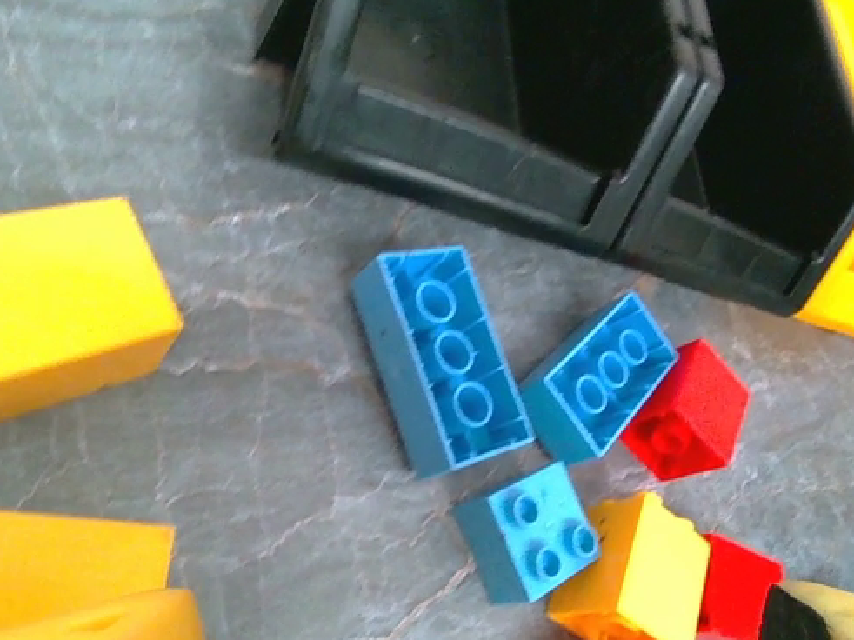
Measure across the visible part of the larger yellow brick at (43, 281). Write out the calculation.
True size ≈ 4.2 cm
Edge pixels: (32, 208), (62, 401)
Size in pixels = √((62 − 32)² + (401 − 208)²) = 195 px
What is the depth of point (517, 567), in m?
0.19
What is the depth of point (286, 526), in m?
0.18
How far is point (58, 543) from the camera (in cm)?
12.0
